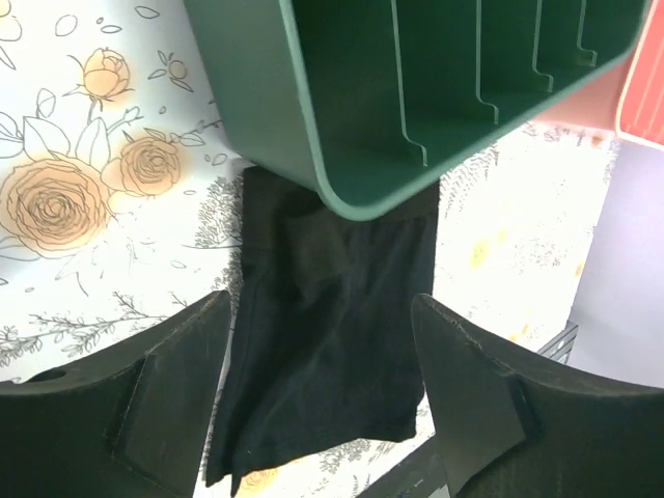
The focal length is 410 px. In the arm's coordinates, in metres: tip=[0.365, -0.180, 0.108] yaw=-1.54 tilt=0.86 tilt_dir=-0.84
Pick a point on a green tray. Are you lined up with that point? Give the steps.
Green tray: at (358, 99)
Where the gripper would land, going straight down: (206, 240)
Error right in the image ≈ 0.062 m
Error up in the image ≈ 0.069 m
Image right, in the arm's axes = (cos(yaw), sin(yaw)) = (cos(-1.54), sin(-1.54)) = (0.031, -1.000)
Image up, in the arm's axes = (-sin(yaw), cos(yaw)) = (1.000, 0.031)
Move = error right × image right + error up × image up = 0.062 × (0.031, -1.000) + 0.069 × (1.000, 0.031) = (0.071, -0.060) m
Target = tip + move = (0.365, -0.180) + (0.071, -0.060) = (0.436, -0.240) m
Distance to move = √(0.071² + (-0.060)²) = 0.093 m
Lined up (within 0.02 m)? 0.093 ≥ 0.02, so no
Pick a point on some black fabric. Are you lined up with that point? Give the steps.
Black fabric: at (324, 374)
Where the gripper would land, going straight down: (206, 240)
Error right in the image ≈ 0.081 m
Error up in the image ≈ -0.125 m
Image right, in the arm's axes = (cos(yaw), sin(yaw)) = (cos(-1.54), sin(-1.54)) = (0.031, -1.000)
Image up, in the arm's axes = (-sin(yaw), cos(yaw)) = (1.000, 0.031)
Move = error right × image right + error up × image up = 0.081 × (0.031, -1.000) + (-0.125) × (1.000, 0.031) = (-0.122, -0.085) m
Target = tip + move = (0.365, -0.180) + (-0.122, -0.085) = (0.243, -0.265) m
Distance to move = √((-0.122)² + (-0.085)²) = 0.149 m
Lined up (within 0.02 m)? 0.149 ≥ 0.02, so no
